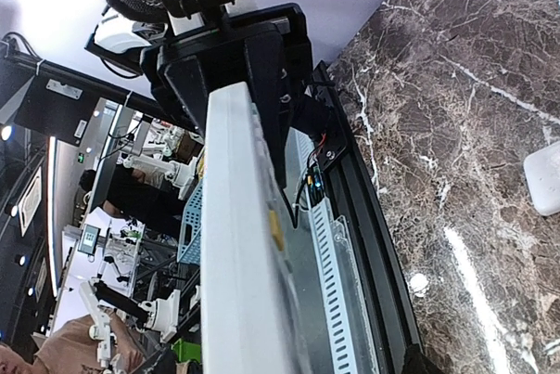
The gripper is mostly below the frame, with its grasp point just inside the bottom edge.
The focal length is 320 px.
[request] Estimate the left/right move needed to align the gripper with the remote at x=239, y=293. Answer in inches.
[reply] The lateral shift required before the jaws line up with the remote at x=239, y=293 is 0.4 inches to the left.
